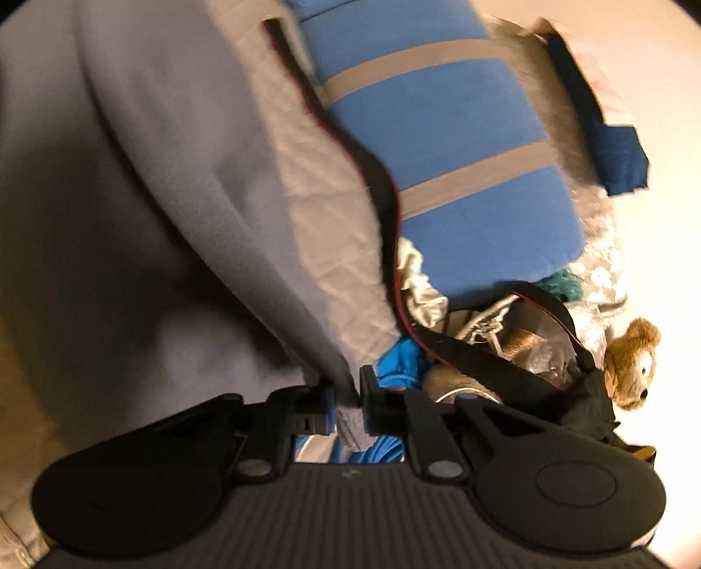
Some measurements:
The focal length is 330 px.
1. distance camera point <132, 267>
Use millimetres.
Maybe 122 millimetres.
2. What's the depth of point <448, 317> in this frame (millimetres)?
Somewhere near 484 millimetres.
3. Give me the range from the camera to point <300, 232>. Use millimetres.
I'd estimate 305 millimetres.
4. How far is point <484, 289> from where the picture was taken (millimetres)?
Estimated at 476 millimetres.
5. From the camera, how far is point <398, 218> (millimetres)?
About 439 millimetres.
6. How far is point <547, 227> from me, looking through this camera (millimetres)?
I'd say 445 millimetres.
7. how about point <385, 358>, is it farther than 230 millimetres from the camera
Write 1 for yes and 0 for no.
1
